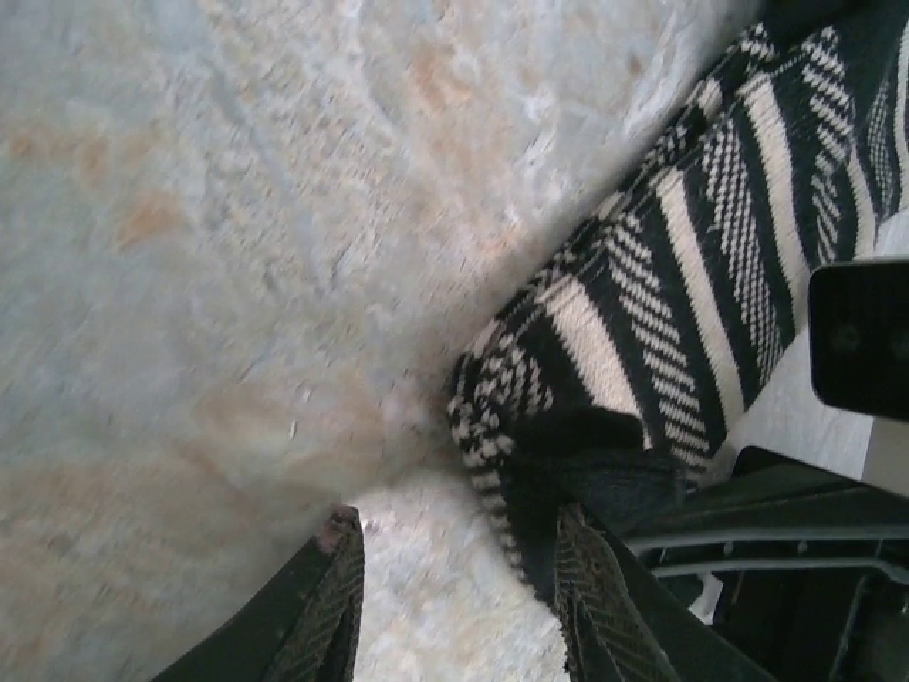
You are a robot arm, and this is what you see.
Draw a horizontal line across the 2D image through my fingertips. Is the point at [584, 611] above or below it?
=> The point at [584, 611] appears below the fingertips in the 2D image.
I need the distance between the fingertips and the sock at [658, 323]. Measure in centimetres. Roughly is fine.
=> It's 7 cm.
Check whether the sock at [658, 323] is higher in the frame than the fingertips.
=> Yes.
